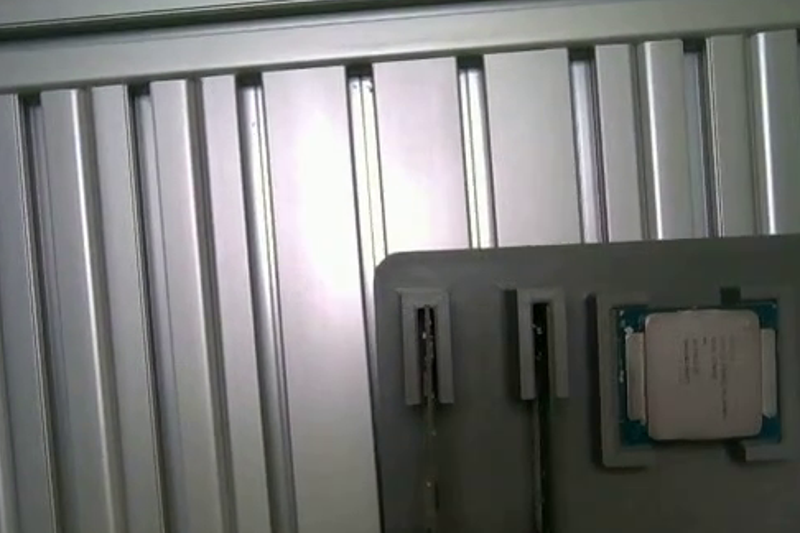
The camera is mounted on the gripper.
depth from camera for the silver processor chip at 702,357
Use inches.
8.2
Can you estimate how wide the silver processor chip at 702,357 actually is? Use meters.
0.039
